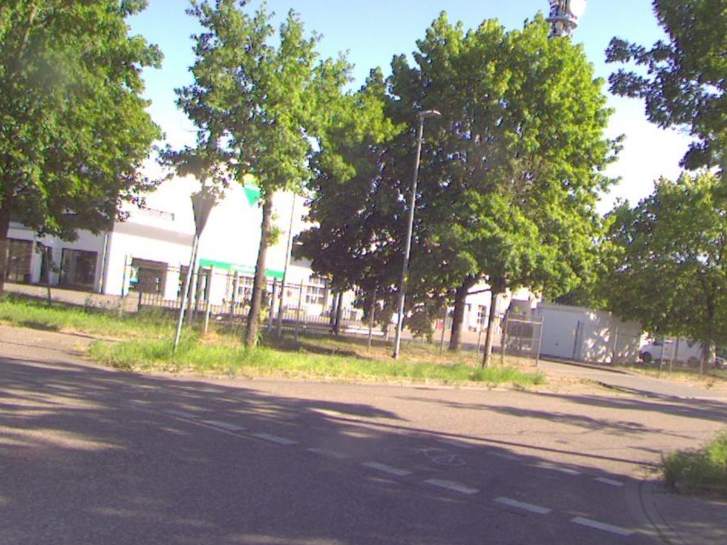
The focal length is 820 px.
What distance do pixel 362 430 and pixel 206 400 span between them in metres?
2.32

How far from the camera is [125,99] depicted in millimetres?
23710

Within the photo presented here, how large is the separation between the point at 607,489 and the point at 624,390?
18769mm

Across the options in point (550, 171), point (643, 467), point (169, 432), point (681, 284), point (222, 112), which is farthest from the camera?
point (681, 284)

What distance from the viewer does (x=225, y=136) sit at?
16539 millimetres

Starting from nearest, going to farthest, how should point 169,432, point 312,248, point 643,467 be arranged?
point 169,432 → point 643,467 → point 312,248

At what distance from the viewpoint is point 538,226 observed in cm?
2551

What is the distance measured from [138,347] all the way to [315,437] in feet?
25.9

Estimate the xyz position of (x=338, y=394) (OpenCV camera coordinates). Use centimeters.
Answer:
(-43, 208, 1444)

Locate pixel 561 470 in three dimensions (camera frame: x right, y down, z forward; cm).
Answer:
(231, 220, 925)

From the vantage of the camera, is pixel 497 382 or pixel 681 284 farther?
pixel 681 284

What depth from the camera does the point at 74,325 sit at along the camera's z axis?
18037 mm

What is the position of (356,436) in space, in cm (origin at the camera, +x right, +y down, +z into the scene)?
(-8, 188, 964)

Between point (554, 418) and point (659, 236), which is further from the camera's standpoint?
point (659, 236)

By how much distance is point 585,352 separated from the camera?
3990 centimetres

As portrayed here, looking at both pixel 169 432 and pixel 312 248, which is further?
pixel 312 248

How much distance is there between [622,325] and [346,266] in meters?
20.8

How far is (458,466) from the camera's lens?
852 centimetres

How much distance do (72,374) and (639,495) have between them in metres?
8.62

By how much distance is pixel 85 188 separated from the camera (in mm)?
25331

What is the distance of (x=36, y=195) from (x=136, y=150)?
4.32 meters

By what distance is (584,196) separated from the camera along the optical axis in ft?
85.7

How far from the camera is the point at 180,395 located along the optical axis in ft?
37.2
